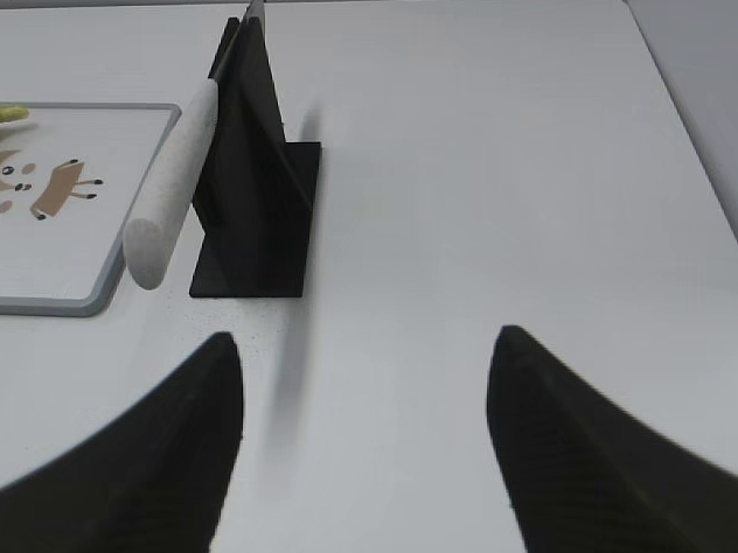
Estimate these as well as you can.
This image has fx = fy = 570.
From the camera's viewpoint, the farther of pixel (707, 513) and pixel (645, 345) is pixel (645, 345).
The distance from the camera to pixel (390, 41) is 572 millimeters.
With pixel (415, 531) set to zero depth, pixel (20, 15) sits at 322 millimeters.
